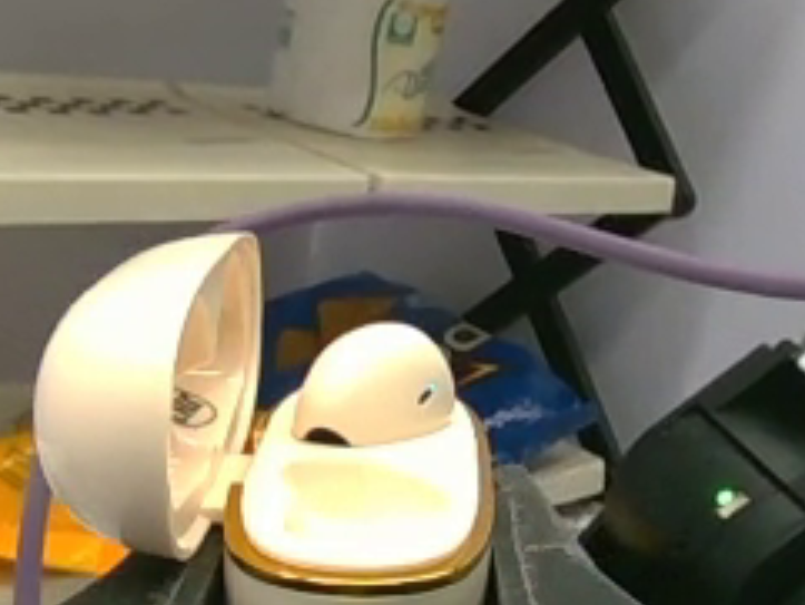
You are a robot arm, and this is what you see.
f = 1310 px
<question>For my lab report, what is the width of the earbud seen at (375, 386)?
[a] 4.4 in
[b] 2.3 in
[c] 1.2 in
[d] 0.6 in</question>
<answer>[d]</answer>
<question>How far from the charging case seen at (355, 543) is the earbud seen at (375, 386) (inches)?</question>
<answer>1.0 in.</answer>
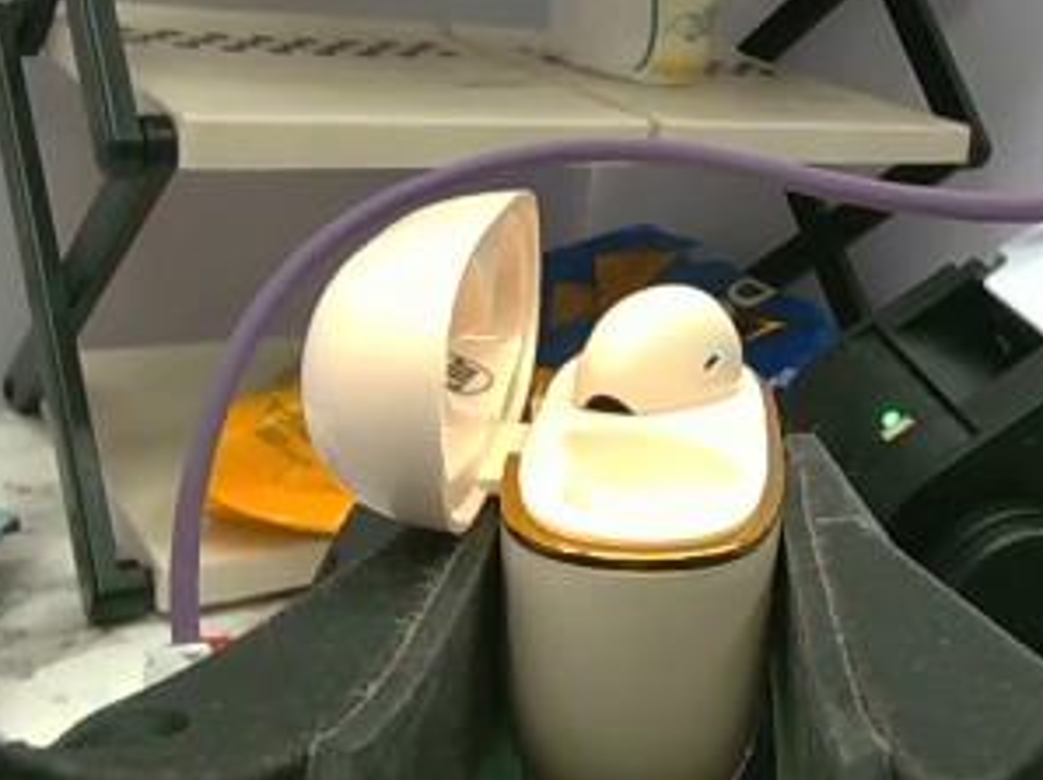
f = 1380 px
<question>How far from the earbud seen at (659, 351) is the charging case seen at (638, 515) (inches)?</question>
<answer>1.0 in.</answer>
